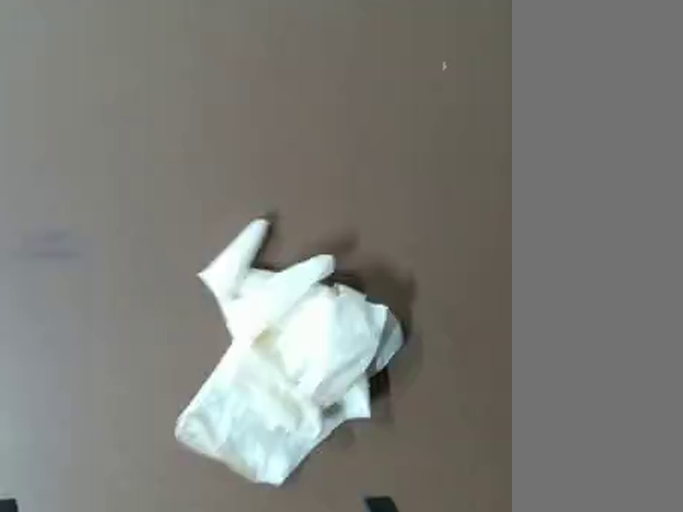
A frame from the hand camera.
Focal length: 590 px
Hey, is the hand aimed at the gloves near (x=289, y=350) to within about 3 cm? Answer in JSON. {"result": false}
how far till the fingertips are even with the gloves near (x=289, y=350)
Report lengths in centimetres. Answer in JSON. {"result_cm": 21.6}
